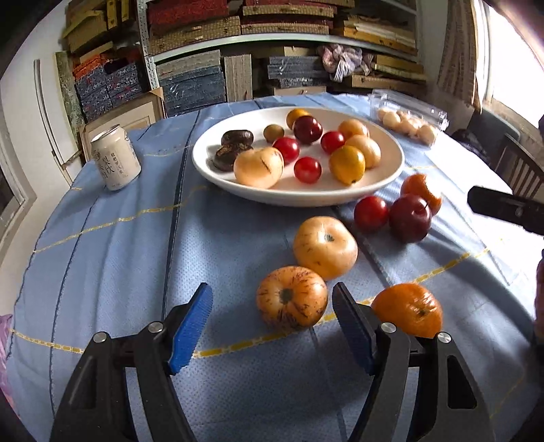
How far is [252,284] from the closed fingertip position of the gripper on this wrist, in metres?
0.018

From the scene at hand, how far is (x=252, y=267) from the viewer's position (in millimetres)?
151

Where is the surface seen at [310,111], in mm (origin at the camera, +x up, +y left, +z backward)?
(203, -63, -308)

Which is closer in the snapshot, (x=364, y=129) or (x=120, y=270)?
(x=120, y=270)

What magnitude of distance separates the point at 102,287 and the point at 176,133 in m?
0.364

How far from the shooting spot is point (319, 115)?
30.4 centimetres

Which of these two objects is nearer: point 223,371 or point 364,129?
point 223,371

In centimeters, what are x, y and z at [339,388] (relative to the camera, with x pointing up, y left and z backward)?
(-8.9, -3.8, -9.0)

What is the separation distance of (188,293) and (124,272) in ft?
0.241

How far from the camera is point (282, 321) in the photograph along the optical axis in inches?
3.99

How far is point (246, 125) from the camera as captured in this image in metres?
0.293

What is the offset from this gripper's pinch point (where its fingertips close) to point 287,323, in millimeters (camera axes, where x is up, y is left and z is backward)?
(-13, -8, 30)

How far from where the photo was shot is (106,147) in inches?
7.80

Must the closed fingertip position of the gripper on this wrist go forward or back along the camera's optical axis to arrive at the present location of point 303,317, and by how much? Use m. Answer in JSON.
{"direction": "back", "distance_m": 0.031}

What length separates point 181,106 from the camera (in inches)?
40.59

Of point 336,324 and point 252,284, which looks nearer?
point 336,324

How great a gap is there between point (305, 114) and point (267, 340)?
289 mm

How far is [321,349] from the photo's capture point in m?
0.108

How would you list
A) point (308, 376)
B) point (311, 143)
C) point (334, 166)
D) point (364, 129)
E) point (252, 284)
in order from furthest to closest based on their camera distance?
point (311, 143) → point (364, 129) → point (334, 166) → point (252, 284) → point (308, 376)

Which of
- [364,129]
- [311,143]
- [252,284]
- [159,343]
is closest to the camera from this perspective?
[159,343]

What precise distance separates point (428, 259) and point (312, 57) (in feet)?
4.535

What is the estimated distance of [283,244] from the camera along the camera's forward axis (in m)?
0.164

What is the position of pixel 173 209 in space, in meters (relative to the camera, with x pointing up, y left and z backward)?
(0.023, 0.105, -0.201)

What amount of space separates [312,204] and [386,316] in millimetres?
98

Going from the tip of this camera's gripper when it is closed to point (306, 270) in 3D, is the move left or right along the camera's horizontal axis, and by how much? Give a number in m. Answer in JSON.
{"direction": "right", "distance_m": 0.019}

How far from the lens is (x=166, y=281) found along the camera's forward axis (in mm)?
144

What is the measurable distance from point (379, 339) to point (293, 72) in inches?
54.58
